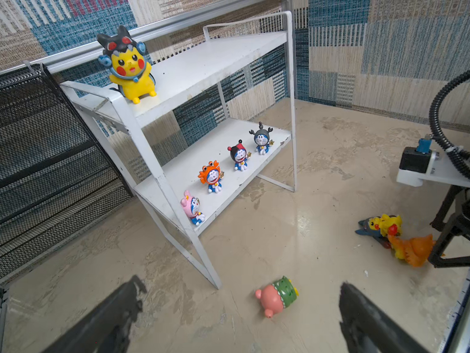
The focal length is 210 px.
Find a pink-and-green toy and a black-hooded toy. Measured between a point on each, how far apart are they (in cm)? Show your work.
Pink-and-green toy: at (278, 294), depth: about 33.7 cm
Black-hooded toy: at (123, 55), depth: about 19.7 cm
Gap across the image: about 33.7 cm
Depth gap = 33.7 - 19.7 = 14.0 cm
Total distance = sqrt(gap across the image^2 + depth gap^2) = sqrt(33.7^2 + 14.0^2) = 36.5 cm
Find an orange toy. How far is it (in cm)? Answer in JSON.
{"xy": [413, 250], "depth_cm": 35.0}
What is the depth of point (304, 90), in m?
0.950
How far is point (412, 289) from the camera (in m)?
0.337
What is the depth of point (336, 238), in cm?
42.6
